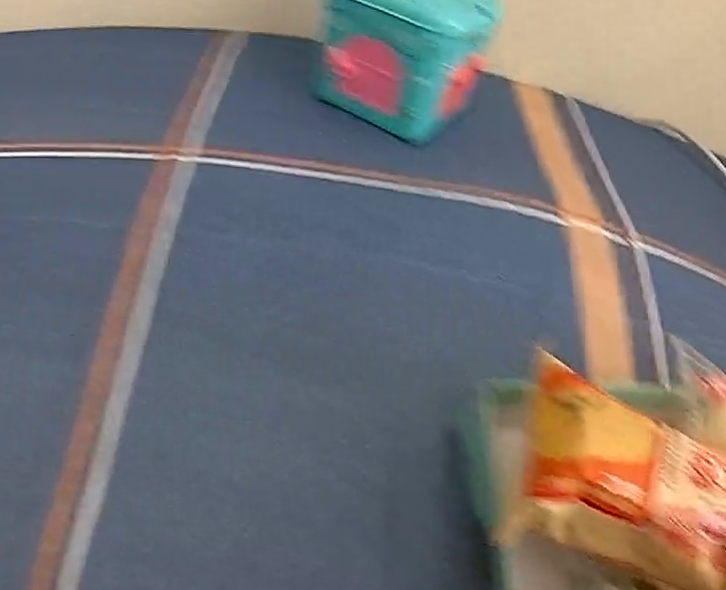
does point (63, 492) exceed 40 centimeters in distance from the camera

no

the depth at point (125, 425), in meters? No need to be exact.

0.20 meters

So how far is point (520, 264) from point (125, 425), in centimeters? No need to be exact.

19 centimeters

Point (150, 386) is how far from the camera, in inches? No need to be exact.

8 inches

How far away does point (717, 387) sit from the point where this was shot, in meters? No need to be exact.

0.21 meters

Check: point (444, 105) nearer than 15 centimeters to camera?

no

